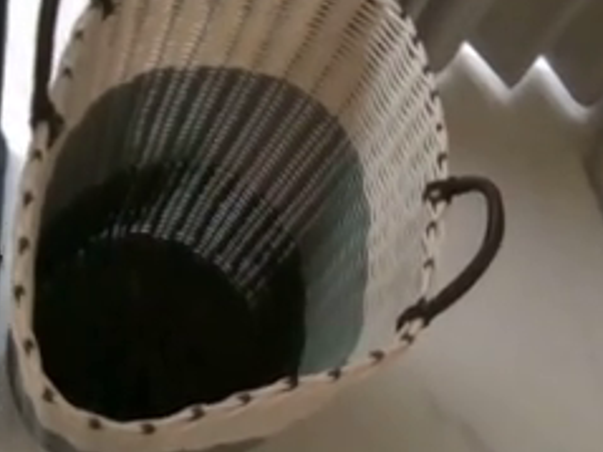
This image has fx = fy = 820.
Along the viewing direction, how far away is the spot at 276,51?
It's roughly 116.1 cm from the lens.
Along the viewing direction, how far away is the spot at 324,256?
It's roughly 124.3 cm from the lens.
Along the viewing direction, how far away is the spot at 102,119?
It's roughly 105.7 cm from the lens.
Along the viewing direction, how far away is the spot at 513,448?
It's roughly 148.1 cm from the lens.
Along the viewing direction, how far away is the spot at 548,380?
It's roughly 160.1 cm from the lens.
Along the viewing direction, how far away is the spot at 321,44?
It's roughly 117.1 cm from the lens.
